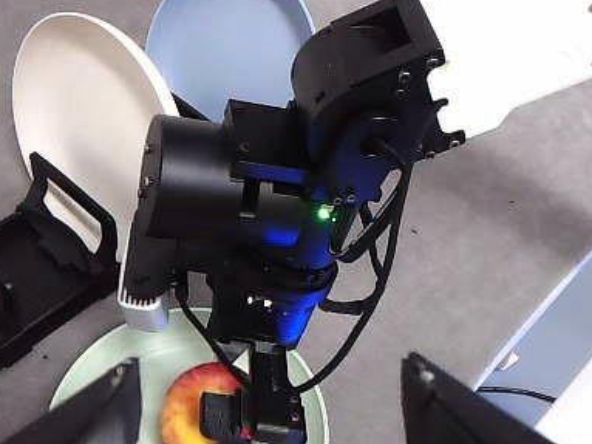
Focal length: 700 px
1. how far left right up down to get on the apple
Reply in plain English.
The sideways and vertical offset from the gripper's axis to the apple is 2.2 inches to the left and 8.2 inches down.
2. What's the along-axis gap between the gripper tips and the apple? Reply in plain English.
The forward distance from the fingertips along the gripper's pointing direction to the apple is 10.9 inches.
